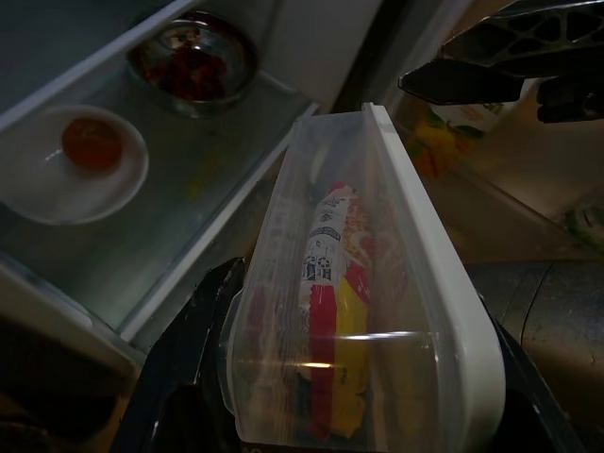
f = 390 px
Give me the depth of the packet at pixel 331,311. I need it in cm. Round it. Roughly 8 centimeters.
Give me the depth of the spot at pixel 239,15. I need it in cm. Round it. Roughly 57 centimeters.
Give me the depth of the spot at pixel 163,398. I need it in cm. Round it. Roughly 6 centimeters.
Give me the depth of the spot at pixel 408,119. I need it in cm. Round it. Roughly 53 centimeters.
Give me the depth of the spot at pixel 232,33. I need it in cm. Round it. Roughly 56 centimeters.
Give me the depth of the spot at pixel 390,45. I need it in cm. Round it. Roughly 51 centimeters.
